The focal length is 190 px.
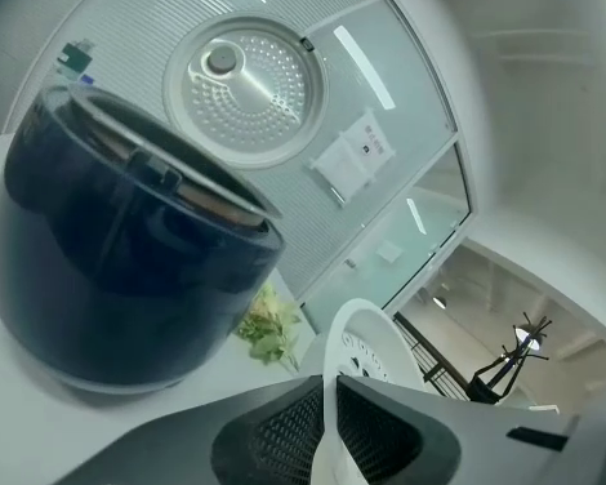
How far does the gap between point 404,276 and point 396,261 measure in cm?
21.2

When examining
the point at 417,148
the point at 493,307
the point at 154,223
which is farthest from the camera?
the point at 493,307

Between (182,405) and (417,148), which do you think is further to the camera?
(417,148)

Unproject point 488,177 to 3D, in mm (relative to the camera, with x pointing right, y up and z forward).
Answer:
(1874, 782, 1524)

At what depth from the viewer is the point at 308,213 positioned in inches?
46.41

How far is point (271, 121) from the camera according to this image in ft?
1.079

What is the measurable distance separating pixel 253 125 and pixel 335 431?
0.403m

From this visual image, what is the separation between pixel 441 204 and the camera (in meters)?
1.923

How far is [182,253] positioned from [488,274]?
4510 mm

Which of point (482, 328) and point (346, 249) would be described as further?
point (482, 328)

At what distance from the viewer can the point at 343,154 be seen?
3.536 ft

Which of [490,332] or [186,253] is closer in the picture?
[186,253]

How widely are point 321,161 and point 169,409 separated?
1.140 meters

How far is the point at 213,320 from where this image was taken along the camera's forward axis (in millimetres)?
137

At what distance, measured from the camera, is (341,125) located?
3.348 feet

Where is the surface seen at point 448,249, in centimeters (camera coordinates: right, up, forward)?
(150.0, -2.2, 172.3)

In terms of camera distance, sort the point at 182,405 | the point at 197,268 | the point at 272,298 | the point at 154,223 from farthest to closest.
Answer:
1. the point at 272,298
2. the point at 182,405
3. the point at 197,268
4. the point at 154,223

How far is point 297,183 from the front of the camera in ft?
3.576

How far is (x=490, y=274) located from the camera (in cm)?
270.2

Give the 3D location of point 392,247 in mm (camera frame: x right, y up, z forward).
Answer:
(1017, -29, 2097)

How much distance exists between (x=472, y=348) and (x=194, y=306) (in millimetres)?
5777

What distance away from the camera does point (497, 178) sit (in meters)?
1.564

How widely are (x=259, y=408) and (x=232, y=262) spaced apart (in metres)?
0.086
